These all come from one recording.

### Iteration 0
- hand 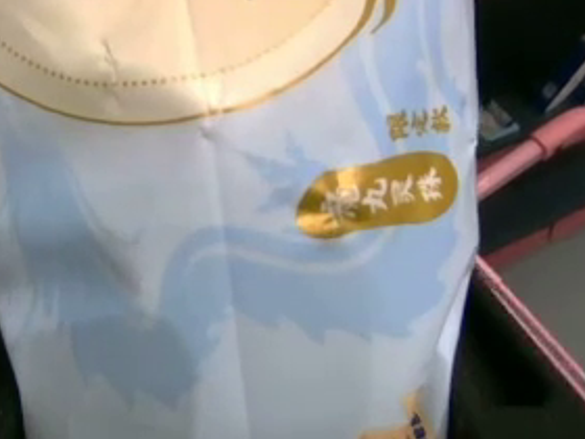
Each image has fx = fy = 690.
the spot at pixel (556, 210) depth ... 1.56 meters
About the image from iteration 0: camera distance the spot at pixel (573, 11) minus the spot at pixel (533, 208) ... -0.37 meters

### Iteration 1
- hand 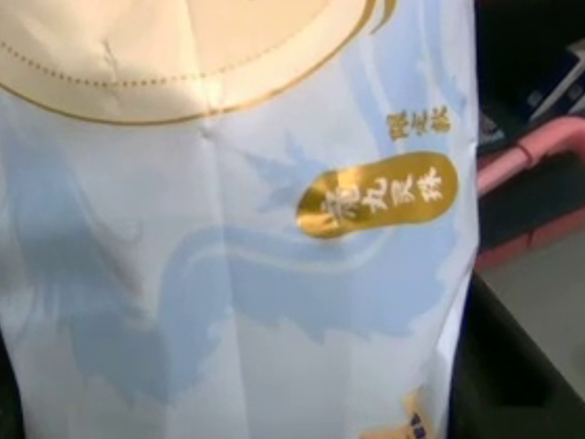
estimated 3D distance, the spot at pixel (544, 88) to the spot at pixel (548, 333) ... 0.65 meters
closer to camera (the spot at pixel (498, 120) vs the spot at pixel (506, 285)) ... The spot at pixel (498, 120)
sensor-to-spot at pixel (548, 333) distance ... 1.61 meters
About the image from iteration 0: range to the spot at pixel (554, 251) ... 1.72 meters

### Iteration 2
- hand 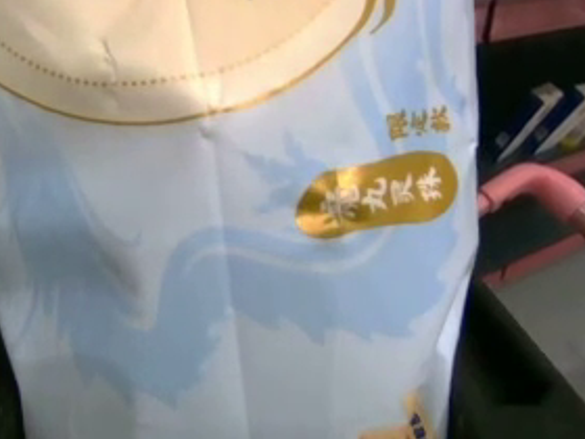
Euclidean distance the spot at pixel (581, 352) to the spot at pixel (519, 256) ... 0.32 meters
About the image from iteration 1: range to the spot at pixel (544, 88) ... 1.17 meters
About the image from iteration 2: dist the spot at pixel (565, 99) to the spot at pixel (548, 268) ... 0.76 meters
